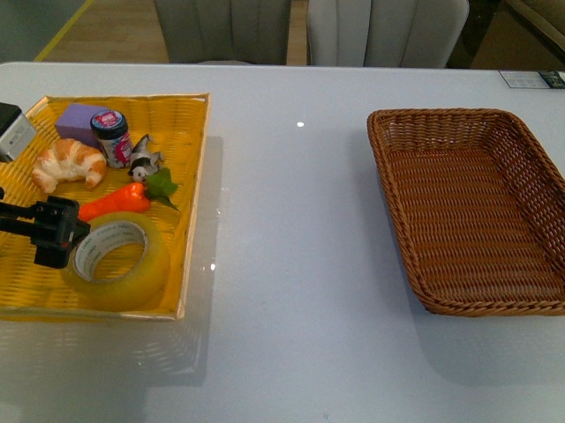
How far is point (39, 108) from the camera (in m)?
0.575
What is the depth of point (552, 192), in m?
0.479
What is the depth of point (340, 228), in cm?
50.2
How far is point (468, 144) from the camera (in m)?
0.592
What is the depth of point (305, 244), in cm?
49.1
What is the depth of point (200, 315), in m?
0.419
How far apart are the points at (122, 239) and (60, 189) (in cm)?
16.2
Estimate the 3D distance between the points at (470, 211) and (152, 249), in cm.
44.2
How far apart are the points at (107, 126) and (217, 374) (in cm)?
37.3
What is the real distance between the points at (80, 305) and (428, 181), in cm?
50.9
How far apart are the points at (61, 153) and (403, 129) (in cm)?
53.7
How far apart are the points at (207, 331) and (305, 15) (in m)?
0.904
